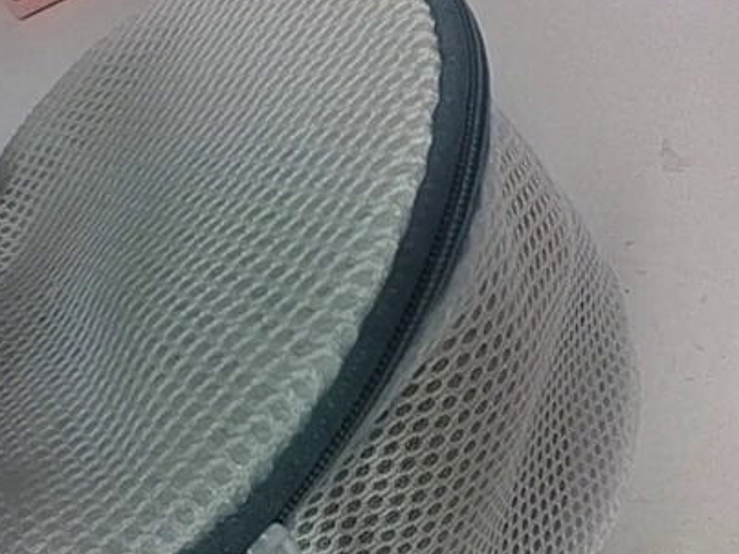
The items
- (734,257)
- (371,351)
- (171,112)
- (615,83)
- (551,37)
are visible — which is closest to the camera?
(371,351)

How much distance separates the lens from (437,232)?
92mm

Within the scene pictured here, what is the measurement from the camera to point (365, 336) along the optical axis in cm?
8.8

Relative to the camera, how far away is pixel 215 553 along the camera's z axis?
8.2 centimetres

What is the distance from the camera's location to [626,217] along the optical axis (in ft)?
0.859

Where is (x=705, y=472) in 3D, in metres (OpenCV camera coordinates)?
(0.125, 0.067, 0.202)

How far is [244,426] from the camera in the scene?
0.089m

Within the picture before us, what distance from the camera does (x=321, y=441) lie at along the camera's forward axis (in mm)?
85

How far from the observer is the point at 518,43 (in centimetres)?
33.0

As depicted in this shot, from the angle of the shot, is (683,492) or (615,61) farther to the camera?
(615,61)

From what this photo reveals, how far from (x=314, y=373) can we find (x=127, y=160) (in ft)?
0.276

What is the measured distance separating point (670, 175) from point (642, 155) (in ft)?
0.054

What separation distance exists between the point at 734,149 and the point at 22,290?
305mm

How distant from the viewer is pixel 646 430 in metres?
0.213

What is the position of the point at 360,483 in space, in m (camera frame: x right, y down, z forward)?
(-0.001, 0.032, 0.094)

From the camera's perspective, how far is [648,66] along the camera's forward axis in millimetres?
310

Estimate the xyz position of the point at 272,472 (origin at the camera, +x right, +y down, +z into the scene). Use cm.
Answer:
(-1.3, 2.7, 8.5)

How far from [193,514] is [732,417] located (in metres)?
0.208

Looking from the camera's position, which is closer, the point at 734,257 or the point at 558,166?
the point at 734,257

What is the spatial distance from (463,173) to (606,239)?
0.605 feet

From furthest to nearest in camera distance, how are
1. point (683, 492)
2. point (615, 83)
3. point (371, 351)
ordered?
point (615, 83) > point (683, 492) > point (371, 351)

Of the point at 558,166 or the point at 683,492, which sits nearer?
the point at 683,492
